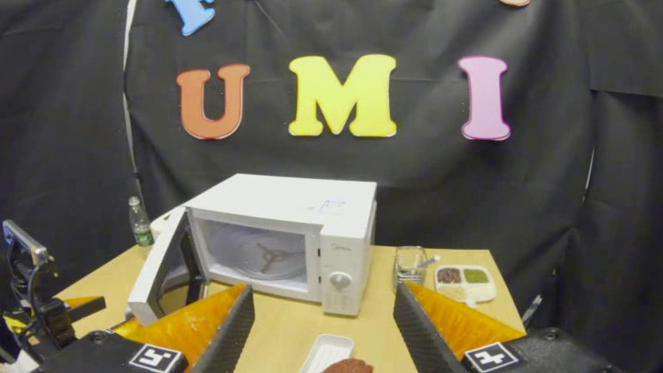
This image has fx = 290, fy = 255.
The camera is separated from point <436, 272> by 28.0 inches.
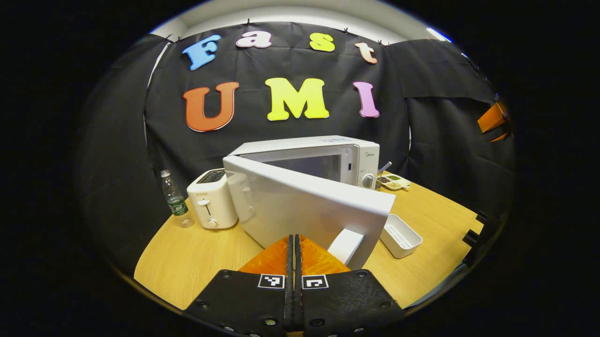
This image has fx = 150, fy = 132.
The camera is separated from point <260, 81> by 25.9 inches.
